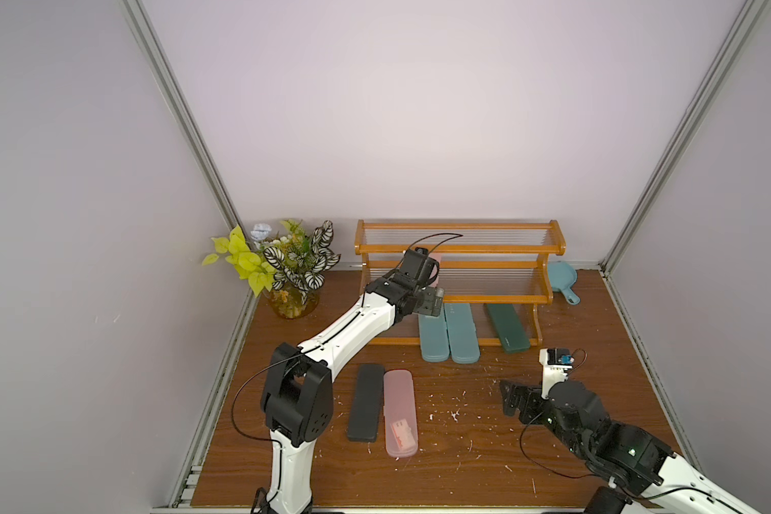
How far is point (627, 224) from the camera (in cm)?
111.5
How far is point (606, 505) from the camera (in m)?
0.659
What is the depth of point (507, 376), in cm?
99.1
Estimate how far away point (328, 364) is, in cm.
52.2
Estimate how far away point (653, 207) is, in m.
1.039
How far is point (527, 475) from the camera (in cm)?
82.2
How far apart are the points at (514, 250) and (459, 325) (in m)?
0.279
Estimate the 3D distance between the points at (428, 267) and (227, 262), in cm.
52.7
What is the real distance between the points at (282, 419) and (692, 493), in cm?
55.3
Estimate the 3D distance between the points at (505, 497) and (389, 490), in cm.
25.1
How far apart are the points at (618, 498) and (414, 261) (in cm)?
56.4
